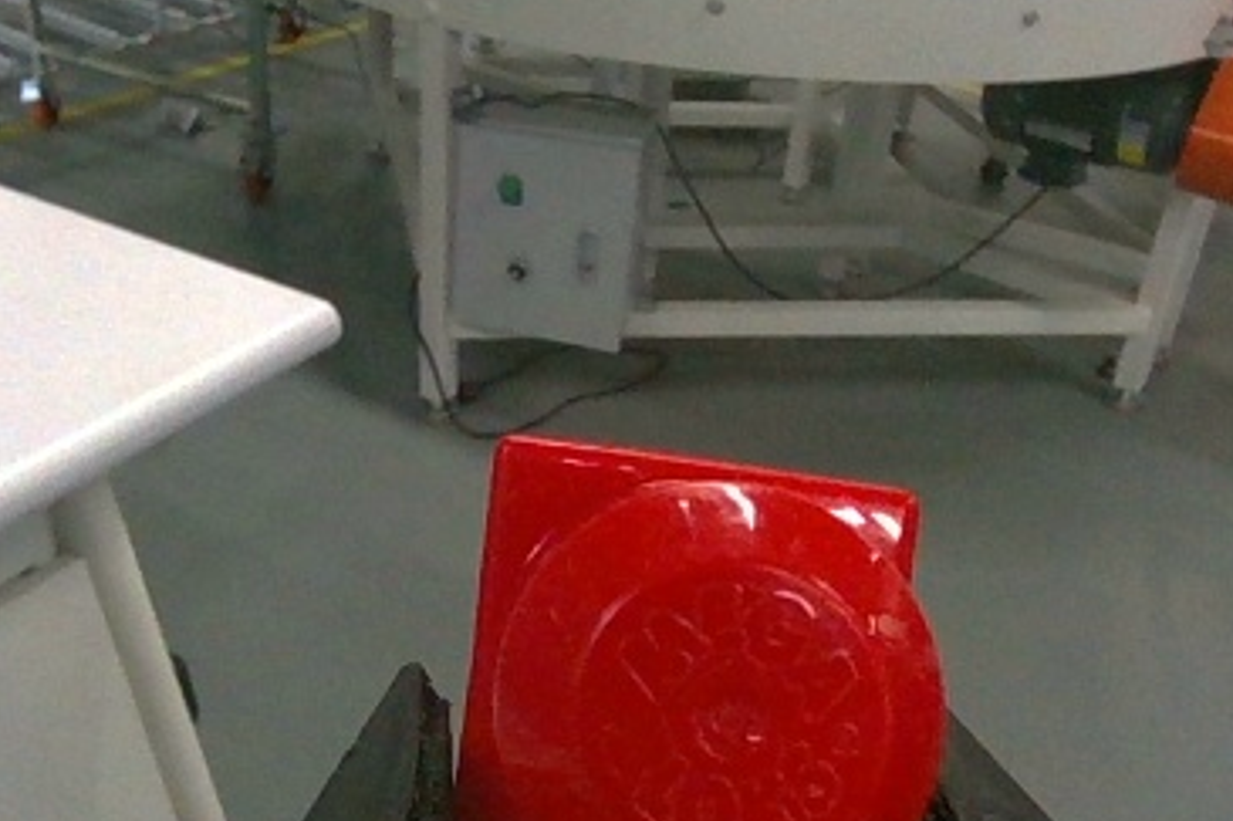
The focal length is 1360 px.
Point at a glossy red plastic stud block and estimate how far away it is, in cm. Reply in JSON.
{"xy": [704, 711], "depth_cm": 7.9}
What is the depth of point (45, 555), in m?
0.810
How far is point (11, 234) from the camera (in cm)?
80.0
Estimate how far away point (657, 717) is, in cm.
7.9
